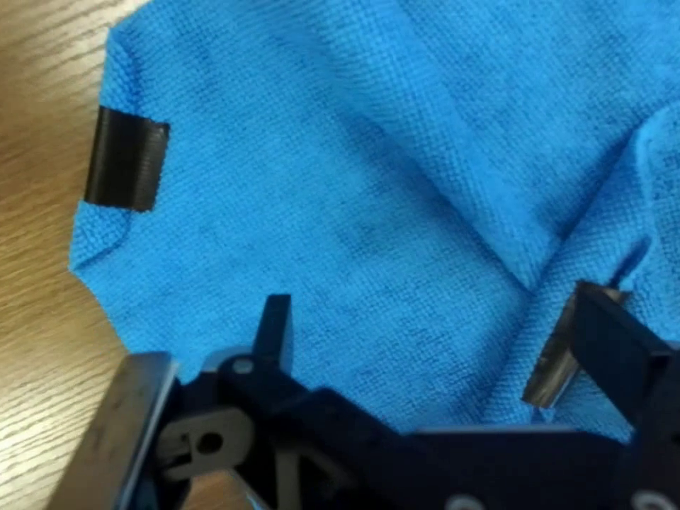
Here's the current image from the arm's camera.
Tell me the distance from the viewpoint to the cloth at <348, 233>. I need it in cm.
18.6
